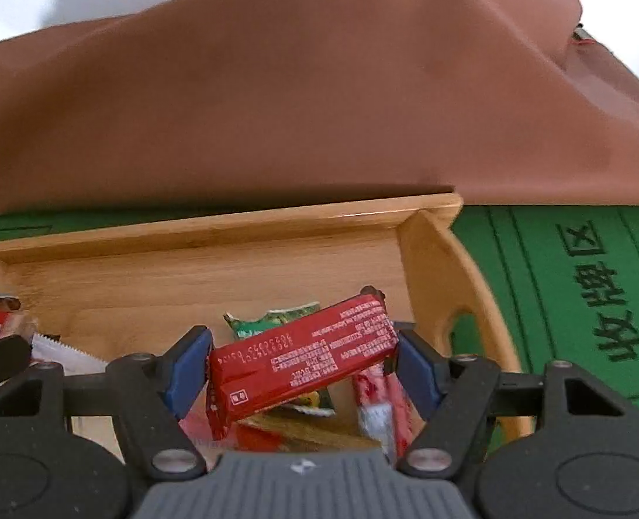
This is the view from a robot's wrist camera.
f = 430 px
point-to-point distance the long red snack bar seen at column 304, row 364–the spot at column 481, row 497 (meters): 0.084
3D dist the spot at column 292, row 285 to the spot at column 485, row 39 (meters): 0.239
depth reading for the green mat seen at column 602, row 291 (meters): 0.237
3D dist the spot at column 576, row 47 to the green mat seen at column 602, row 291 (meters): 0.386
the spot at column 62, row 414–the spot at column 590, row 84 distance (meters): 0.450
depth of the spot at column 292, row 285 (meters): 0.253
